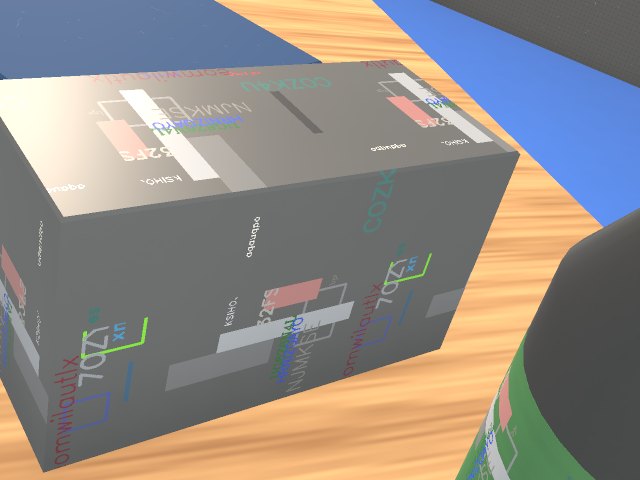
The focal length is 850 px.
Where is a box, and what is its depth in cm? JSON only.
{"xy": [226, 240], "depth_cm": 19.9}
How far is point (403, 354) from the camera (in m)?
0.276
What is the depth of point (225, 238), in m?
0.199
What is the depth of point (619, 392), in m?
0.119
